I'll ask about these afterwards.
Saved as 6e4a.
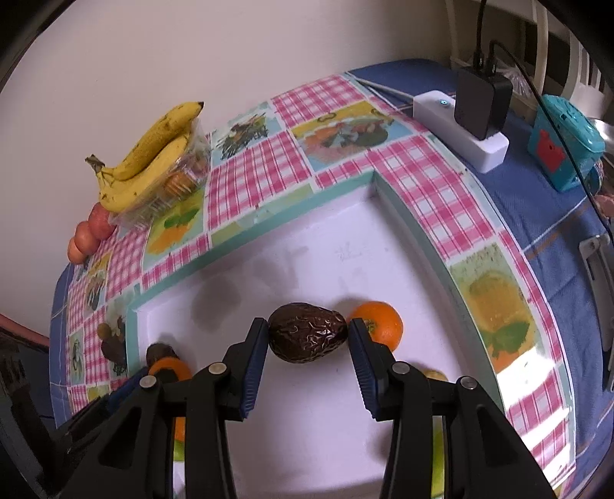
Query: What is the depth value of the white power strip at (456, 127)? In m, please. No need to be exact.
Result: Depth: 0.17 m.
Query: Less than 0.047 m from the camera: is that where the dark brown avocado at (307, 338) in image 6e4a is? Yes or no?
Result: No.
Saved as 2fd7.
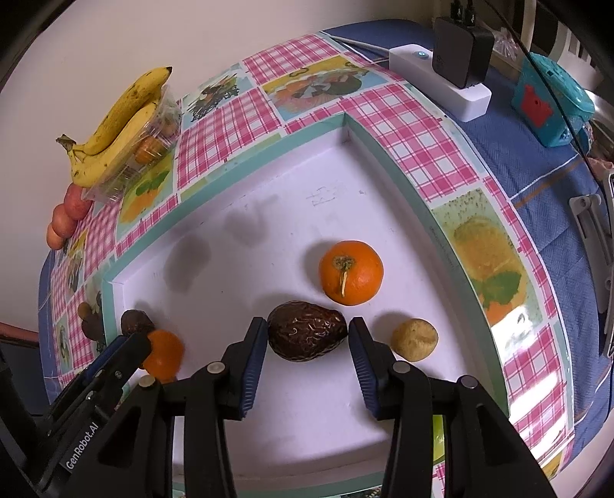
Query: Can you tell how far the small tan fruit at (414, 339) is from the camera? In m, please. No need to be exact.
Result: About 0.11 m from the camera.
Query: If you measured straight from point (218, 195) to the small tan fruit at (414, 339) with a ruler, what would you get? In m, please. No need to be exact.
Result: My estimate is 0.17 m.
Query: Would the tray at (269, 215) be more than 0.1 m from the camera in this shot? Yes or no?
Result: Yes.
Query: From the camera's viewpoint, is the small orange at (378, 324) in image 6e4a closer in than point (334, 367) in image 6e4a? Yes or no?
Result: Yes.
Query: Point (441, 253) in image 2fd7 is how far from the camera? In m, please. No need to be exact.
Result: Depth: 0.12 m.
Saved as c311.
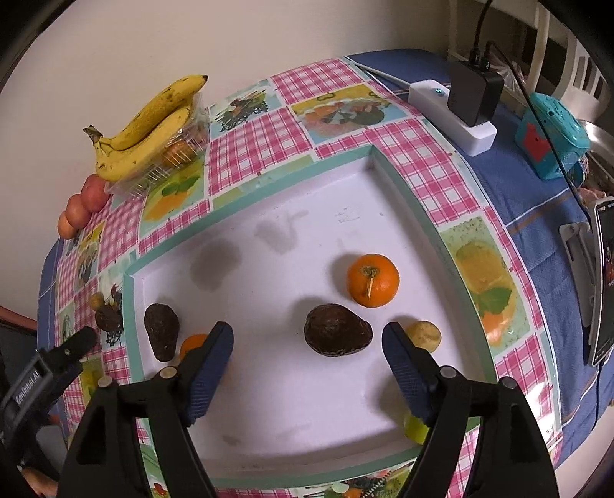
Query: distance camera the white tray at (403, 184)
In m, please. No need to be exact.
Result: Roughly 0.16 m from the viewpoint.
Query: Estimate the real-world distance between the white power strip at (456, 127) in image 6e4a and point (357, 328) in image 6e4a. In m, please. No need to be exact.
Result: Best guess: 0.21 m.
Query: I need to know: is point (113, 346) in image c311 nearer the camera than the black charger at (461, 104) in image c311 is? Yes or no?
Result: No.
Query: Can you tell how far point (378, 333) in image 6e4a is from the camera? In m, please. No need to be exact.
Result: Its depth is about 0.12 m.
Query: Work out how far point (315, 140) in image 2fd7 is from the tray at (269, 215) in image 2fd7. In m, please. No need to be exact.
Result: It's about 0.07 m.
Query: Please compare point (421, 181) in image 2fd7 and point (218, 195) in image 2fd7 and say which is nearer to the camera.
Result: That's point (421, 181) in image 2fd7.
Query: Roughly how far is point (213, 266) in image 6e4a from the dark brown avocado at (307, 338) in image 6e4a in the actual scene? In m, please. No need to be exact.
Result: About 0.13 m, straight-line.
